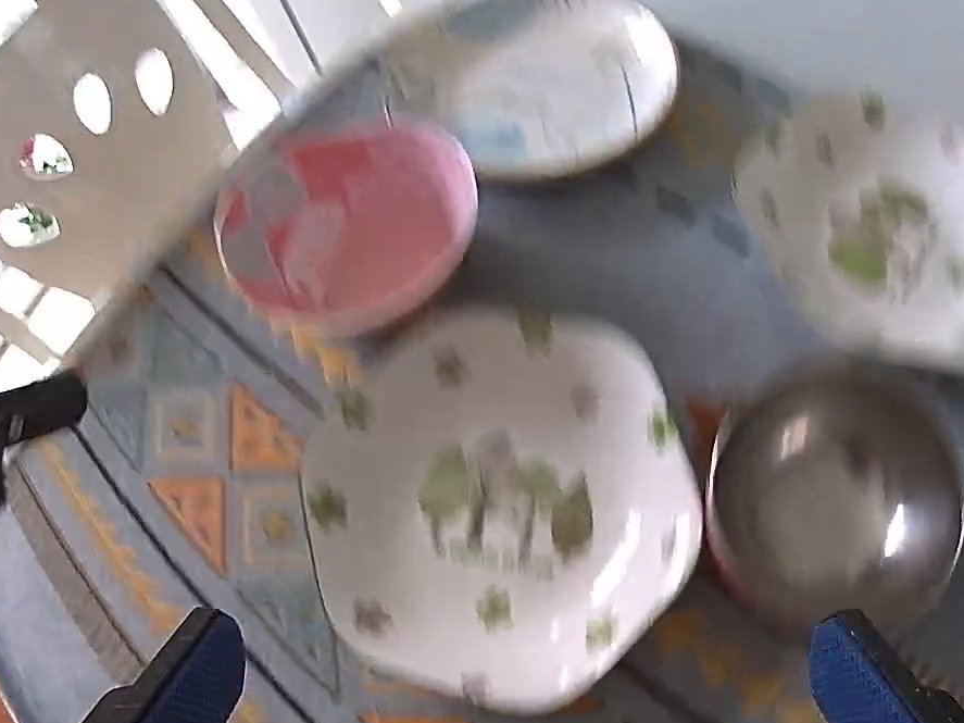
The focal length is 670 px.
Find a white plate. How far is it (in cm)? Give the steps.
Pixel: (505, 508)
Opposite edges: (318, 576), (681, 446)
Size in the image = √((681 - 318)² + (576 - 446)²) = 386 px
Actual size ≈ 18.9 cm
Distance from the camera = focal length × actual size / size in the image = 670 × 18.9 / 386 = 32.8 cm
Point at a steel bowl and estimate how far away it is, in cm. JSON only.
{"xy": [838, 484], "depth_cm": 30.3}
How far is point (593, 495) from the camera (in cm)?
32.7
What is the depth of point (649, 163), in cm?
40.0
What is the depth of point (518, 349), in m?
0.36
